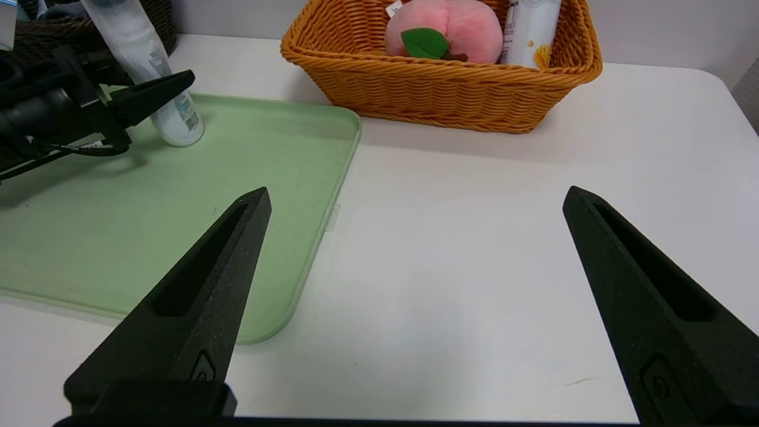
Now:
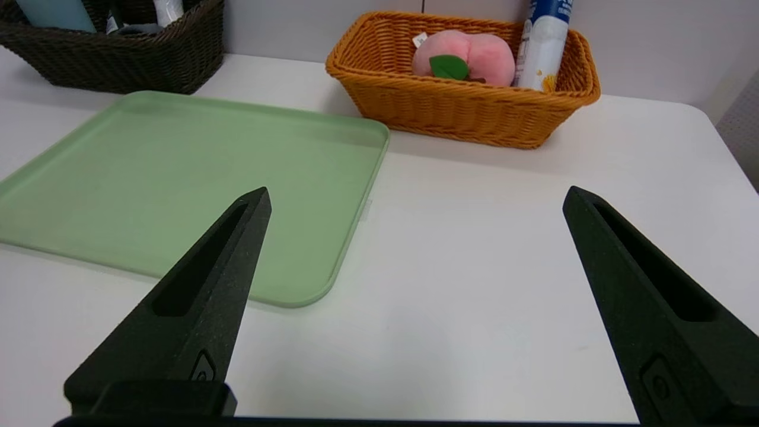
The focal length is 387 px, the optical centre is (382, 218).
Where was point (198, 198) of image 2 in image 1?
[142, 212]
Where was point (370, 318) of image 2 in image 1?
[335, 354]
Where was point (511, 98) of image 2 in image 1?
[497, 78]
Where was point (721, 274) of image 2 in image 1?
[744, 277]
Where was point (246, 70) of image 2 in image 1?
[203, 53]
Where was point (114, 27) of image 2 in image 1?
[43, 9]
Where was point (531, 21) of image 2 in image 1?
out of view
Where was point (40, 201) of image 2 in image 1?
out of view
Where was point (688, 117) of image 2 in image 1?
[702, 85]
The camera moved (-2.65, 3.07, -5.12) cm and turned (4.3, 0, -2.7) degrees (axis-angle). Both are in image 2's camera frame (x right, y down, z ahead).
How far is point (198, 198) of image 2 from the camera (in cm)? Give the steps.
Match in image 1: (142, 212)
Lens distortion: small
Without the rotation = (142, 212) rotated by (-4.3, 0, 2.7) degrees = (142, 230)
Shift in x = 142 − 198 = -56 px
Pixels from centre = 142 − 382 = -240 px
Depth = (focal length × move right − pixels from centre × move ahead) / shift = (387 × (-2.65) − (-240) × (-5.12)) / (-56) = (-1025.55 − 1228.8) / (-56) = -2254.35 / (-56) = 40.3 cm
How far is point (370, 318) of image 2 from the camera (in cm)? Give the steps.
Match in image 1: (335, 354)
Lens distortion: small
Without the rotation = (335, 354) rotated by (-4.3, 0, 2.7) degrees = (326, 385)
Shift in y = 385 − 318 = 67 px
Pixels from centre = 385 − 218 = 167 px
Depth = (focal length × move down − pixels from centre × move ahead) / shift = (387 × 3.07 − 167 × (-5.12)) / 67 = (1188.09 − (-855.04)) / 67 = 2043.13 / 67 = 30.5 cm
